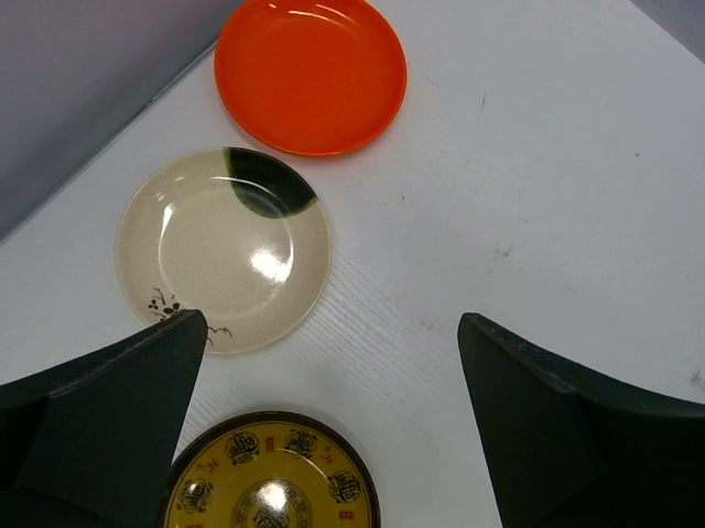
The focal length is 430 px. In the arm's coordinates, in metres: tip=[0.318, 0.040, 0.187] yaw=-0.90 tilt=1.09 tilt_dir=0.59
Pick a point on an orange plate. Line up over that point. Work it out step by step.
Orange plate: at (311, 72)
Where the gripper would land: (304, 339)
Offset right in the picture: about -0.002 m
Offset up in the picture: about 0.215 m
Picture right, in the arm's axes = (cos(yaw), sin(yaw)) = (cos(-0.90), sin(-0.90)) = (0.622, -0.783)
Picture up, in the arm's axes = (-sin(yaw), cos(yaw)) = (0.783, 0.622)
Move = offset right * picture right + offset up * picture up = -0.002 * (0.622, -0.783) + 0.215 * (0.783, 0.622) = (0.167, 0.135) m
Target = tip + move = (0.318, 0.040) + (0.167, 0.135) = (0.485, 0.175) m
Length of the move = sqrt(0.167^2 + 0.135^2) = 0.215 m
Lined up to begin with (within 0.02 m)? 0.215 >= 0.02, so no
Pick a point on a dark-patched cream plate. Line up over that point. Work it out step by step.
Dark-patched cream plate: at (223, 248)
Where the gripper would land: (304, 339)
Offset right in the picture: about -0.062 m
Offset up in the picture: about 0.066 m
Picture right, in the arm's axes = (cos(yaw), sin(yaw)) = (cos(-0.90), sin(-0.90)) = (0.622, -0.783)
Picture up, in the arm's axes = (-sin(yaw), cos(yaw)) = (0.783, 0.622)
Move = offset right * picture right + offset up * picture up = -0.062 * (0.622, -0.783) + 0.066 * (0.783, 0.622) = (0.013, 0.090) m
Target = tip + move = (0.318, 0.040) + (0.013, 0.090) = (0.331, 0.130) m
Length of the move = sqrt(0.013^2 + 0.090^2) = 0.091 m
Lined up to begin with (within 0.02 m)? 0.091 >= 0.02, so no
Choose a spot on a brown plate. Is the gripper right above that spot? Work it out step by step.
Brown plate: at (270, 484)
Where the gripper would land: (304, 339)
Offset right in the picture: about -0.021 m
Offset up in the picture: about -0.099 m
Picture right, in the arm's axes = (cos(yaw), sin(yaw)) = (cos(-0.90), sin(-0.90)) = (0.622, -0.783)
Picture up, in the arm's axes = (-sin(yaw), cos(yaw)) = (0.783, 0.622)
Move = offset right * picture right + offset up * picture up = -0.021 * (0.622, -0.783) + (-0.099) * (0.783, 0.622) = (-0.091, -0.045) m
Target = tip + move = (0.318, 0.040) + (-0.091, -0.045) = (0.227, -0.005) m
Length of the move = sqrt((-0.091)^2 + (-0.045)^2) = 0.102 m
Lined up (within 0.02 m)? 0.102 >= 0.02, so no
